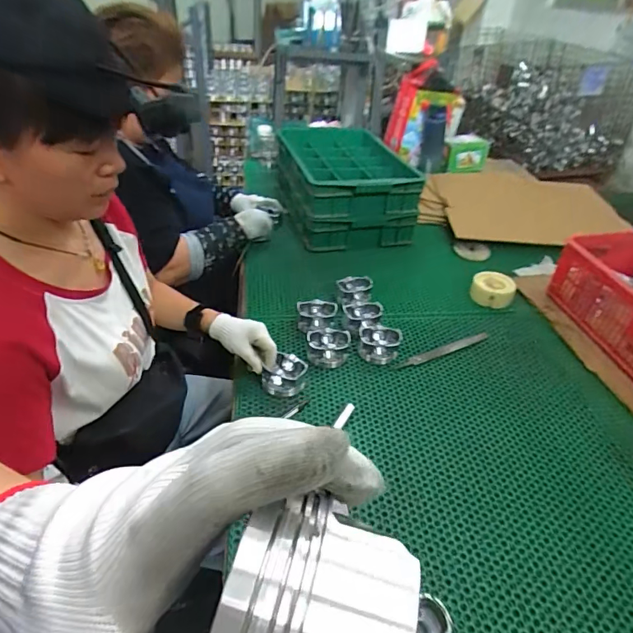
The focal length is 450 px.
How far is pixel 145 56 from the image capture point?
900mm

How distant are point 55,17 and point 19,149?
128mm

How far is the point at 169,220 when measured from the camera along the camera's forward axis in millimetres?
1035

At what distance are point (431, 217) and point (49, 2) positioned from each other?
1.135 meters

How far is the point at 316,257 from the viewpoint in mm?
1210

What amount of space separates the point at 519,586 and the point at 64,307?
26.61 inches

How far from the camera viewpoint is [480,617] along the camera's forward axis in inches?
21.18

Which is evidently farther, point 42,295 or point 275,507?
point 42,295

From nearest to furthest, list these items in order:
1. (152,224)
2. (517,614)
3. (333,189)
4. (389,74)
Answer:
(517,614) < (152,224) < (333,189) < (389,74)

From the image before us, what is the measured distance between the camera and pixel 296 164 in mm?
1249

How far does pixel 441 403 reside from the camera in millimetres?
818

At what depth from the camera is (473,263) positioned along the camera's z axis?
1211 millimetres

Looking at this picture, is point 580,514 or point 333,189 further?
point 333,189

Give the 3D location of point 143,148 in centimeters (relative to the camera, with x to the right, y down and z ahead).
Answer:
(-42.2, -41.0, 108.5)

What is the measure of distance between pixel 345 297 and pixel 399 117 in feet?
2.701

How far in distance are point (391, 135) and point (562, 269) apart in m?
0.795

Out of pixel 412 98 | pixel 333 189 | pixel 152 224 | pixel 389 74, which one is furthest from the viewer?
pixel 389 74

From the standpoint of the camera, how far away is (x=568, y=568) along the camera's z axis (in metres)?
0.588

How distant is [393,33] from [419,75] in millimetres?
261

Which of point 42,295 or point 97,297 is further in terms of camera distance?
point 97,297

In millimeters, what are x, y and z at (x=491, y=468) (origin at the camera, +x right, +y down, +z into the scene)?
(281, 243, 715)

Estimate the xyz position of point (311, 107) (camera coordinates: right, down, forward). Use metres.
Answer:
(-0.029, -1.131, 2.413)

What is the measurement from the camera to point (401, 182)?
1144 mm
